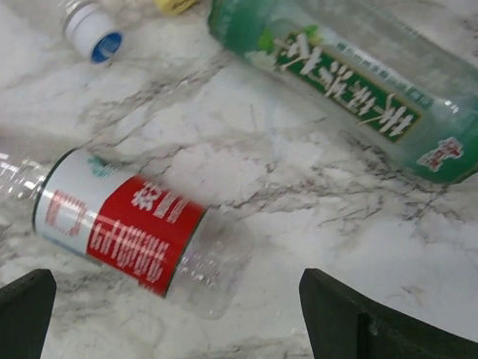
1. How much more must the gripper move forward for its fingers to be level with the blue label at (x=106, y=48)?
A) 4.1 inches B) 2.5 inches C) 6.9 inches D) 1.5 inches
C
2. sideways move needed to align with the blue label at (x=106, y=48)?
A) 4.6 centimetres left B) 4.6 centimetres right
A
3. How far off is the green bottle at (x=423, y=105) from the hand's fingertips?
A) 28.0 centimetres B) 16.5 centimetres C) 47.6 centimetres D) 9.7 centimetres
B
